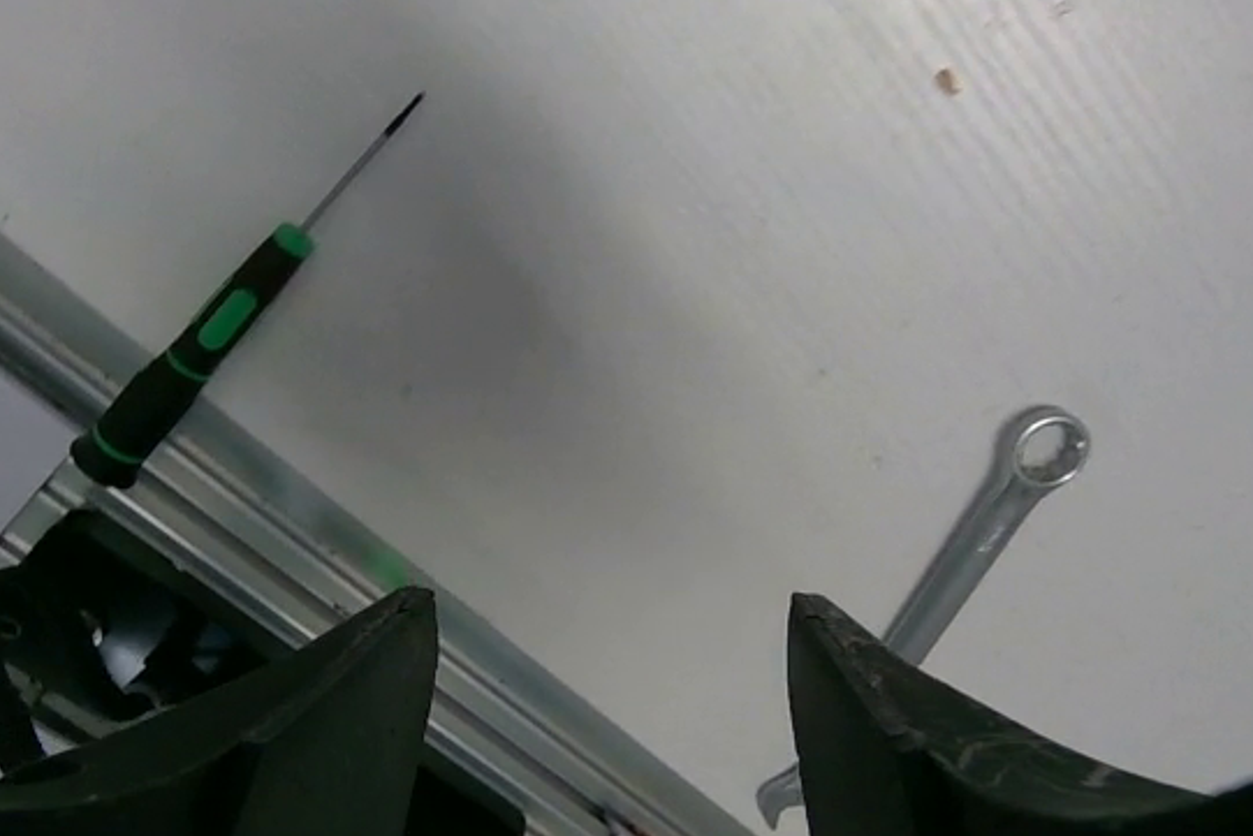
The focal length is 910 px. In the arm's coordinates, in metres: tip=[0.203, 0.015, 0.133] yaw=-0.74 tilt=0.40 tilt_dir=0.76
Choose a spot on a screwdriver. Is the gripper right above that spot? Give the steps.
Screwdriver: pixel (110, 452)
Spot straight below the gripper: (614, 358)
Error right in the picture: about -0.147 m
Error up in the picture: about -0.023 m
Picture right, in the arm's axes = (cos(yaw), sin(yaw)) = (cos(-0.74), sin(-0.74)) = (0.738, -0.674)
Picture up, in the arm's axes = (-sin(yaw), cos(yaw)) = (0.674, 0.738)
Move = error right * picture right + error up * picture up = -0.147 * (0.738, -0.674) + (-0.023) * (0.674, 0.738) = (-0.124, 0.082) m
New position = tip + move = (0.203, 0.015) + (-0.124, 0.082) = (0.079, 0.097) m
Distance to move = sqrt((-0.124)^2 + 0.082^2) = 0.149 m
Lined up (within 0.02 m)? 0.149 >= 0.02, so no
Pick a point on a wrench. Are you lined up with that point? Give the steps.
Wrench: pixel (1045, 441)
Spot straight below the gripper: (614, 358)
Error right in the picture: about 0.128 m
Error up in the picture: about -0.026 m
Picture right, in the arm's axes = (cos(yaw), sin(yaw)) = (cos(-0.74), sin(-0.74)) = (0.738, -0.674)
Picture up, in the arm's axes = (-sin(yaw), cos(yaw)) = (0.674, 0.738)
Move = error right * picture right + error up * picture up = 0.128 * (0.738, -0.674) + (-0.026) * (0.674, 0.738) = (0.077, -0.105) m
New position = tip + move = (0.203, 0.015) + (0.077, -0.105) = (0.280, -0.090) m
Distance to move = sqrt(0.077^2 + (-0.105)^2) = 0.130 m
Lined up (within 0.02 m)? 0.130 >= 0.02, so no
